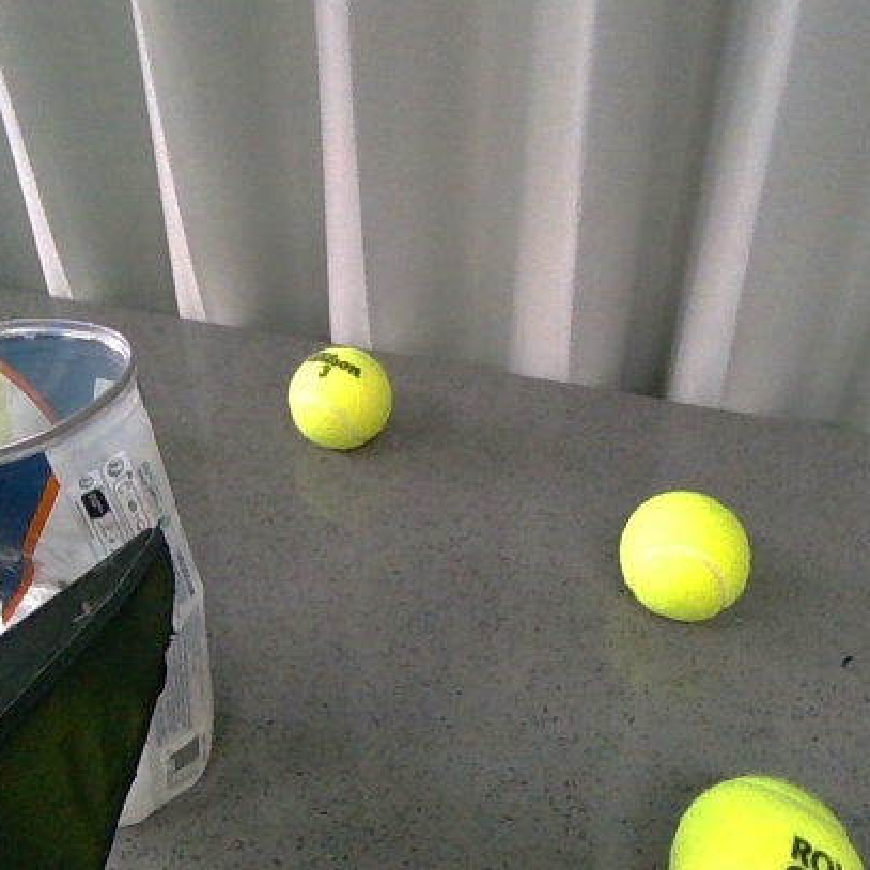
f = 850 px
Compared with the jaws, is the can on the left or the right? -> That's left.
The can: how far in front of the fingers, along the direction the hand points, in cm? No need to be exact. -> 12 cm in the pointing direction.
